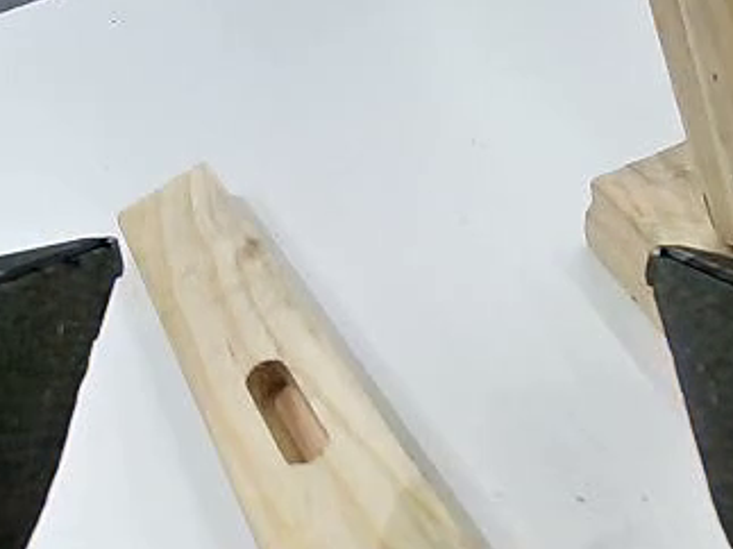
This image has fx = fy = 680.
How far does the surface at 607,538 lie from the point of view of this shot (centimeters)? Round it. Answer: It's about 15 centimeters away.
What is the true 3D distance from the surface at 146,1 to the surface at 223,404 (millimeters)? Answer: About 294 millimeters, straight-line.
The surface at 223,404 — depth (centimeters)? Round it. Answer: Somewhere near 16 centimeters.
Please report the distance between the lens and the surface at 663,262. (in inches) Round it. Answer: Somewhere near 4 inches.
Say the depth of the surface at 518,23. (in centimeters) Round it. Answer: Approximately 28 centimeters.
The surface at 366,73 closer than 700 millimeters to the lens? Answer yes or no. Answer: Yes.
